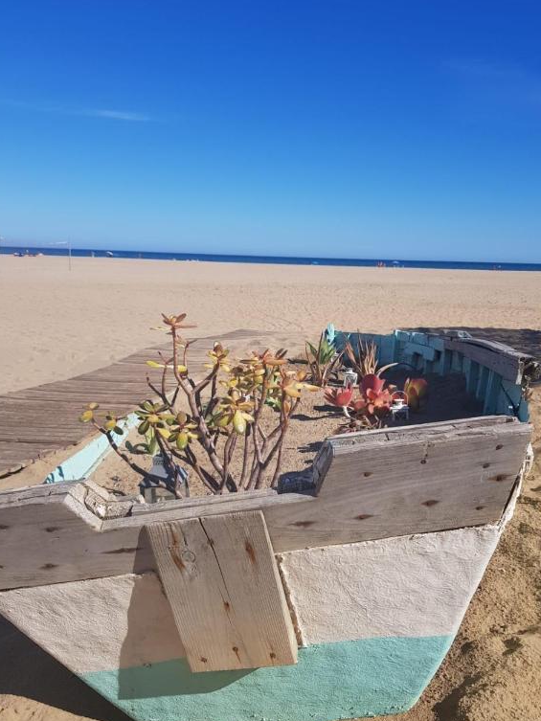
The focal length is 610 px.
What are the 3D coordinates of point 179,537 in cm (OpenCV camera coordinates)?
(-24, 46, 156)

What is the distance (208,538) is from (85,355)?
802 centimetres

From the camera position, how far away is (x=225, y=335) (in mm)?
9548

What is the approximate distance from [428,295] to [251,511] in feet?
67.2

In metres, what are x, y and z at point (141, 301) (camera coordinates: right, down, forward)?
(-3.73, -1.70, 17.51)

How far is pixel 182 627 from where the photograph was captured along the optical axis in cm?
168

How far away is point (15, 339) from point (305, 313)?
669 centimetres

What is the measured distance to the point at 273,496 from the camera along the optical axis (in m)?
1.58

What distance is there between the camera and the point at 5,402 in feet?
18.0

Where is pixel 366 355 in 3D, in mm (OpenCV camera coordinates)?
(904, -43, 5728)

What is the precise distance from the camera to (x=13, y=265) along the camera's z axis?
119 feet

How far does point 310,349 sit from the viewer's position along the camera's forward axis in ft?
20.1

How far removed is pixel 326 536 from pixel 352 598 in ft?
0.82

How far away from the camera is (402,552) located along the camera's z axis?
5.44 ft

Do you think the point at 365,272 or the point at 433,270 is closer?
the point at 365,272

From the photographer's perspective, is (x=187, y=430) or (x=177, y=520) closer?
(x=177, y=520)

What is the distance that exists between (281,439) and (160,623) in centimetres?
99

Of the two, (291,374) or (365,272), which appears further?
(365,272)

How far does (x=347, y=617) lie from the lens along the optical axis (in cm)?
175

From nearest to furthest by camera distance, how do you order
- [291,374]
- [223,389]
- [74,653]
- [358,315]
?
[74,653] < [291,374] < [223,389] < [358,315]

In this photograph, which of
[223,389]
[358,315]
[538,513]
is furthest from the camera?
[358,315]

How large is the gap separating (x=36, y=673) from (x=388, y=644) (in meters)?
1.47

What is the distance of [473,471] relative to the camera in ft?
5.02
